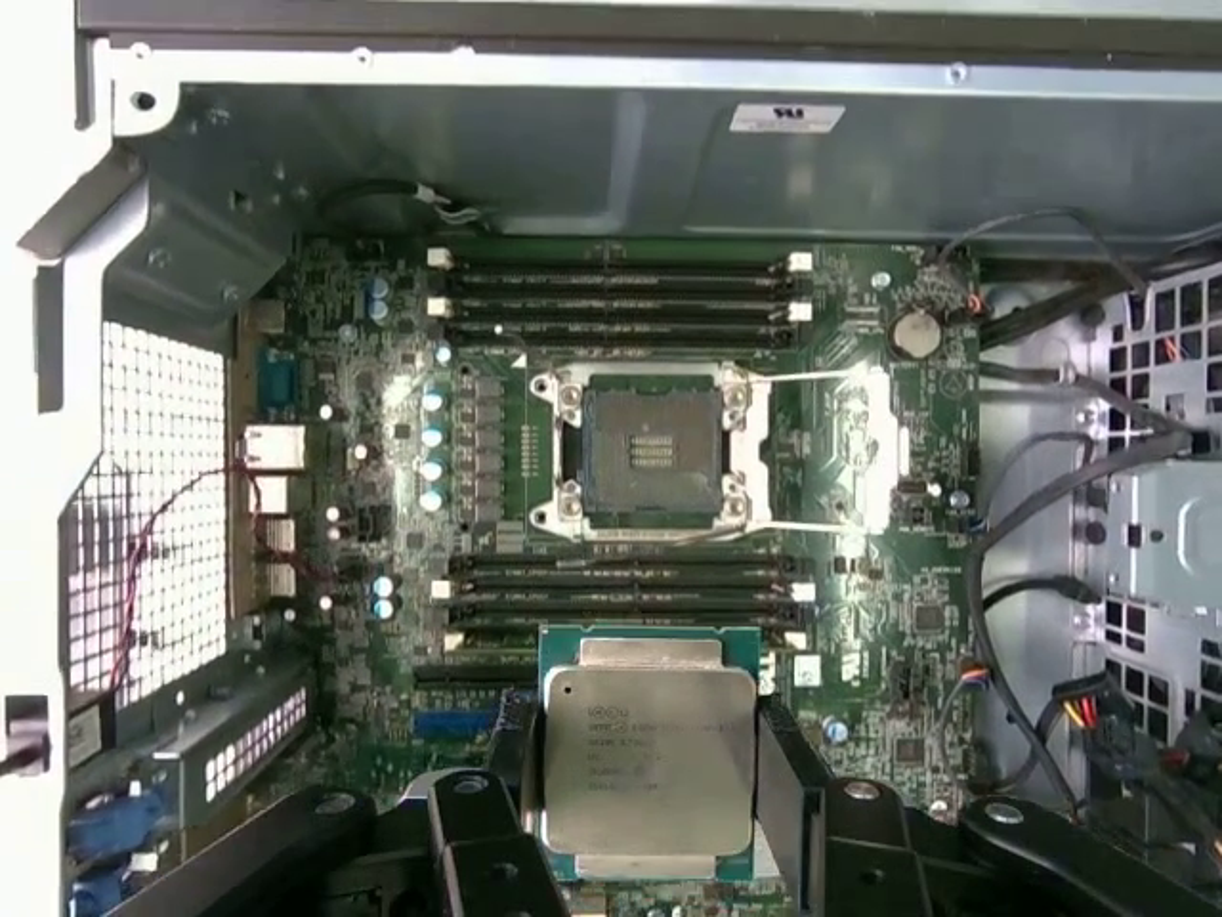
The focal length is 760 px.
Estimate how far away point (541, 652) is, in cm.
15.1
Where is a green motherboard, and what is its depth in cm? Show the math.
Position in the image: (566, 430)
Edge pixels: (290, 515), (973, 531)
Span in pixels = √((973 − 290)² + (531 − 515)²) = 683 px
Actual span ≈ 28.5 cm
Distance from the camera = focal length × actual span / span in pixels = 760 × 28.5 / 683 = 31.7 cm
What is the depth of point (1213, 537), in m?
0.247
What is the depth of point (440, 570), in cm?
32.2
